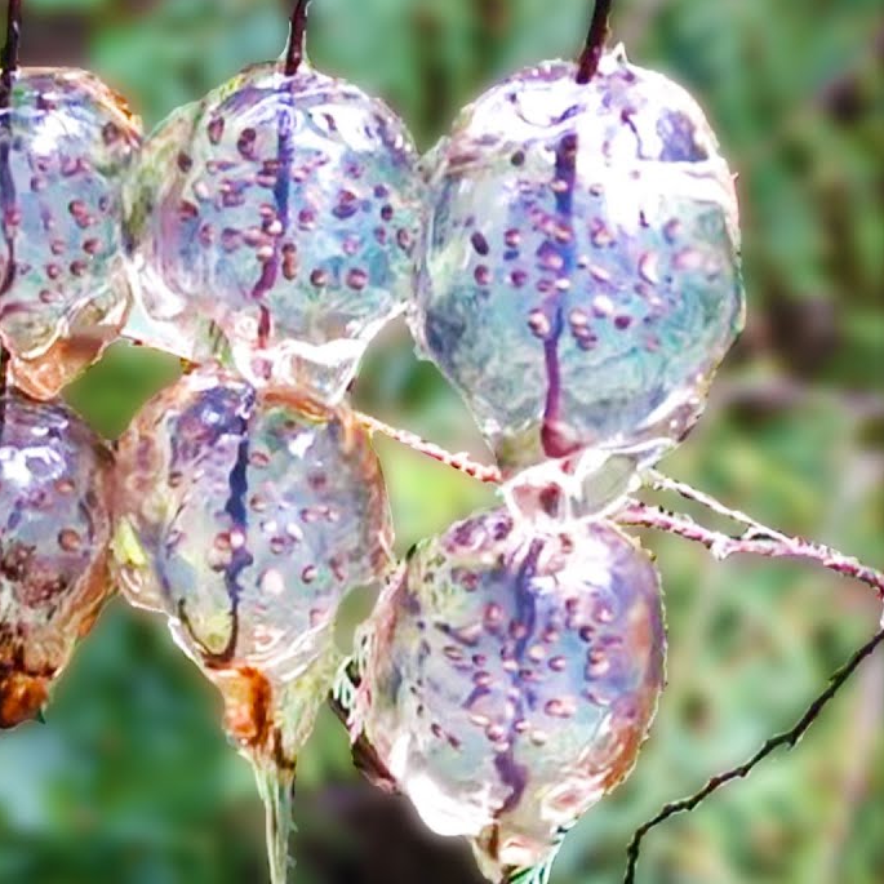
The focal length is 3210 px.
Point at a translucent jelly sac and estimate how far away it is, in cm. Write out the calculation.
Pixel: (581, 271)
Endpoints: (574, 66), (581, 512)
Apparent size = sqrt((581 - 574)^2 + (512 - 66)^2) = 446 px
True size ≈ 11.7 cm
Distance = focal length * true size / apparent size = 3210 * 11.7 / 446 = 84.2 cm
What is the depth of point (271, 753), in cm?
93.7
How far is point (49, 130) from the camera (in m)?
0.902
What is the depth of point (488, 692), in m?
0.882
